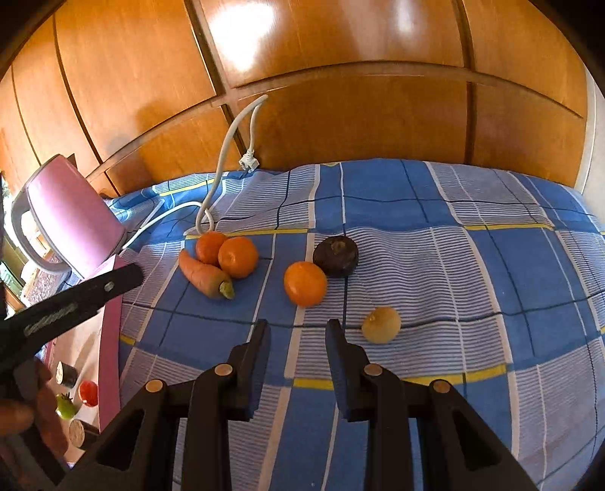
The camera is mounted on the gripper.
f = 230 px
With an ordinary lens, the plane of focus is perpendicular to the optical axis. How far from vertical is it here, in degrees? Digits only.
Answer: 44
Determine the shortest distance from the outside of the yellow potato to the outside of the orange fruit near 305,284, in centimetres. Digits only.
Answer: 3.9
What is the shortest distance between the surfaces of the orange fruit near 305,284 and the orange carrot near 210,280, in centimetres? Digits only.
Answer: 4.9
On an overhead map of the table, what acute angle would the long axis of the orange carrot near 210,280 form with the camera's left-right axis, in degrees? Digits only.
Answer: 34
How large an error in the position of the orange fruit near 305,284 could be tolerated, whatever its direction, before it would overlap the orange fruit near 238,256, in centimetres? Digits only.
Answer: 4.3
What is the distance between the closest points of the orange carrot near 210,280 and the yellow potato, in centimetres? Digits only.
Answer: 11.3
